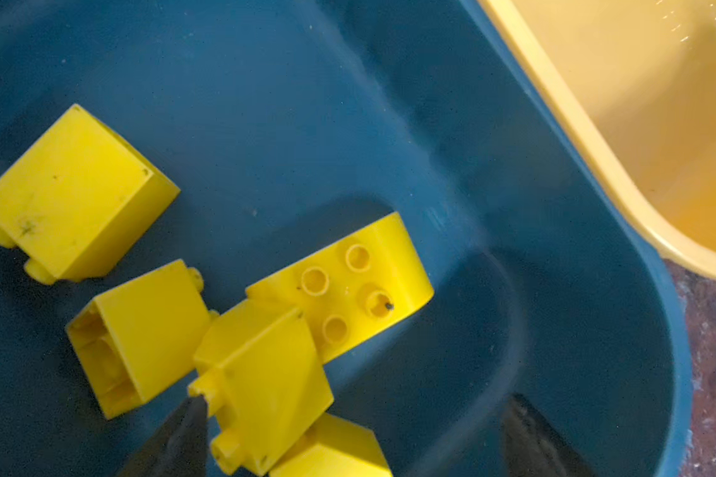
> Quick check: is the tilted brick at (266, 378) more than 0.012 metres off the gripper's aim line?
Yes
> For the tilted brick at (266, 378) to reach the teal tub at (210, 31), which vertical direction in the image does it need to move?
up
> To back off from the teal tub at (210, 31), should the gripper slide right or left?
right
